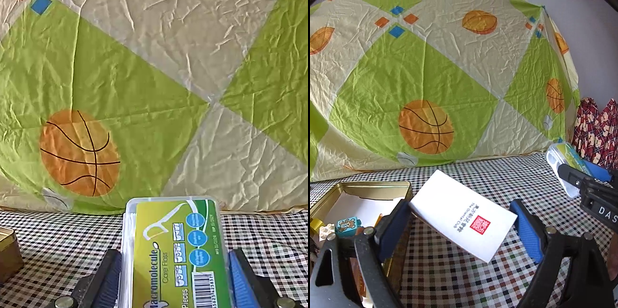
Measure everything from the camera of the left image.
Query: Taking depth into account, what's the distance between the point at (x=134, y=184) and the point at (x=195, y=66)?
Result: distance from the point at (x=134, y=184) to the point at (x=195, y=66) is roughly 228 millimeters
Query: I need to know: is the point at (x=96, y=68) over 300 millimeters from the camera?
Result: yes
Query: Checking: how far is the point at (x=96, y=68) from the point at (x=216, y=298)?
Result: The vector from the point at (x=96, y=68) to the point at (x=216, y=298) has a length of 400 millimeters.
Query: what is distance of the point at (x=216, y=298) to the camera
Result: The camera's distance to the point at (x=216, y=298) comes out to 87 millimeters.
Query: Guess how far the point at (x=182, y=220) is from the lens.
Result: The depth of the point at (x=182, y=220) is 121 millimeters.
